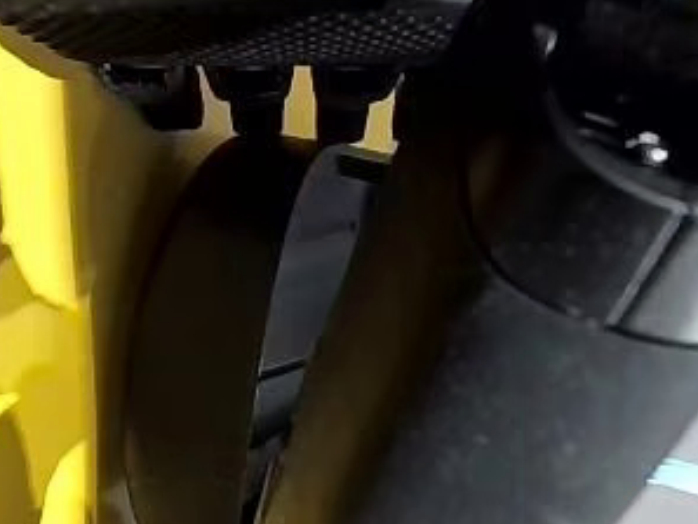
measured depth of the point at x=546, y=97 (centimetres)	6
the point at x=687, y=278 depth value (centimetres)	6
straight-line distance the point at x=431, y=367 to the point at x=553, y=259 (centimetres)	2
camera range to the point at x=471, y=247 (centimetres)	7
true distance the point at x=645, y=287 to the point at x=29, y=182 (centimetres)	11
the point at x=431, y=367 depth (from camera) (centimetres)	8
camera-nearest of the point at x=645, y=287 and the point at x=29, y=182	point at x=645, y=287
